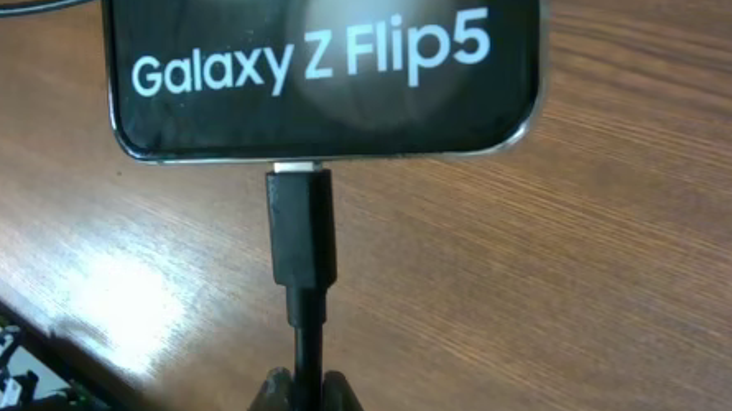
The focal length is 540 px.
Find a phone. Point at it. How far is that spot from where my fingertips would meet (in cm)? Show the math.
Where the fingertips would meet: pixel (313, 397), depth ≈ 9.5 cm
Phone: pixel (324, 30), depth ≈ 7.3 cm
Ahead = object depth − fingertip depth = 7.3 − 9.5 = -2.2 cm
Right of the fingertips ≈ 0.2 cm
Down from the fingertips ≈ -5.8 cm
Straight-line distance = √(ahead² + right² + down²) = √((-2.2)² + 0.2² + (-5.8)²) = 6.2 cm
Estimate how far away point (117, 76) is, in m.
0.084
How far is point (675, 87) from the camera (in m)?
0.275
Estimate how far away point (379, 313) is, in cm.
33.4
